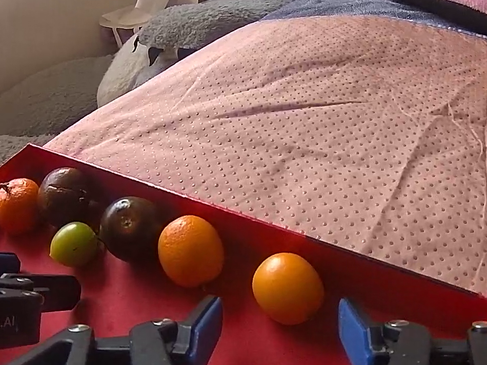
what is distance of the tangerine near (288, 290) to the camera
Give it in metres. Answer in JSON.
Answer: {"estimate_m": 0.162}
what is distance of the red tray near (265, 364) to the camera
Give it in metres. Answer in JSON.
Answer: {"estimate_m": 0.164}
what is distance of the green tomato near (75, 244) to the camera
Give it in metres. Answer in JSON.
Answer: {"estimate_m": 0.191}
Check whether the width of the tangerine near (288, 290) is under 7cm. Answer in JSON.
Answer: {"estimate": true}
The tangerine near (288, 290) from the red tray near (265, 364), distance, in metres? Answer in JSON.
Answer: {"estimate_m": 0.036}
